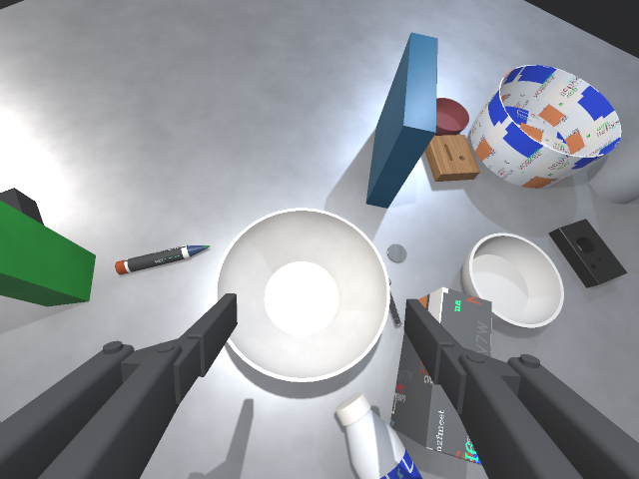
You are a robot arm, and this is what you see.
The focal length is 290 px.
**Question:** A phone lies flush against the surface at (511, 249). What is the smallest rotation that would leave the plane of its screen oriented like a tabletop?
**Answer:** around 68 deg

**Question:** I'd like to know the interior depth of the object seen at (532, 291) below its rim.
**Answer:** around 3.3cm

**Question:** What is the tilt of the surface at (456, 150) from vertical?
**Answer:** around 90 deg

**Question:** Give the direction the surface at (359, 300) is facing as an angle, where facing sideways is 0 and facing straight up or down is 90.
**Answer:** around 43 deg

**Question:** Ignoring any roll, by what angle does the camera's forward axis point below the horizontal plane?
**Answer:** around 66 deg

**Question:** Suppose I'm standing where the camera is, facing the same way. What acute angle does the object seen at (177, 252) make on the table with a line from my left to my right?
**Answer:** around 18 deg

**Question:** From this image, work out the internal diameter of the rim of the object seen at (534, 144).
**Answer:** around 15.9cm

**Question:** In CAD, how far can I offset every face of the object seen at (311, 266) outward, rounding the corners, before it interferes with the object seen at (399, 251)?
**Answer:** around 5.3cm

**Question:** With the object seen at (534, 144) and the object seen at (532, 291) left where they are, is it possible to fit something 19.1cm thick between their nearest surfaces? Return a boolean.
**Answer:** false

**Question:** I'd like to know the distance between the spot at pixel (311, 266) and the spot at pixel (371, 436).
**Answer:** around 16.8cm

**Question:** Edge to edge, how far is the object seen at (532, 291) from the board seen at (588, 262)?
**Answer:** around 6.1cm

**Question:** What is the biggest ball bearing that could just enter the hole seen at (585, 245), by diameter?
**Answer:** around 2.4cm

